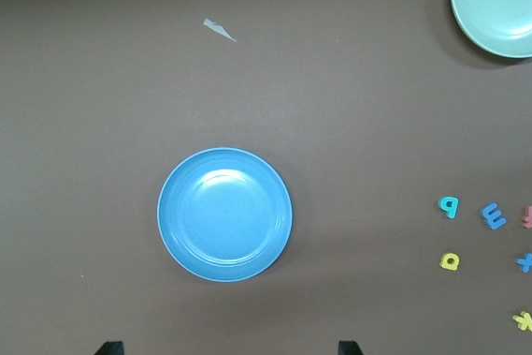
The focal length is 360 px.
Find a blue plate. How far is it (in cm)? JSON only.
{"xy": [224, 208], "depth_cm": 55.0}
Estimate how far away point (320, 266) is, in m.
0.560
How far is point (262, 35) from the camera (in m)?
0.529
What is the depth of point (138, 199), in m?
0.558
